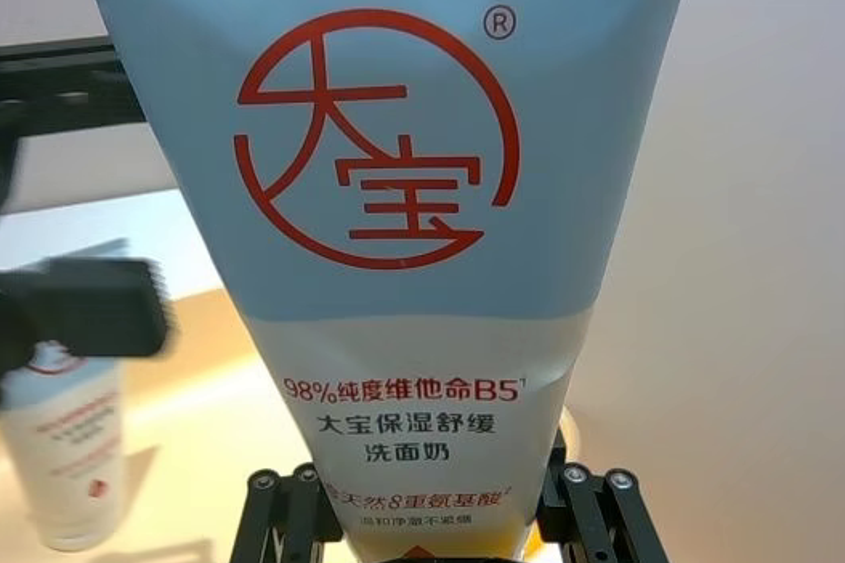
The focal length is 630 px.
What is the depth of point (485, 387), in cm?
10.8
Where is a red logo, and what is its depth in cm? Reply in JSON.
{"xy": [419, 230], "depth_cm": 8.8}
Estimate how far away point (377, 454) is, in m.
0.119
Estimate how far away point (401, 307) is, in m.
0.097
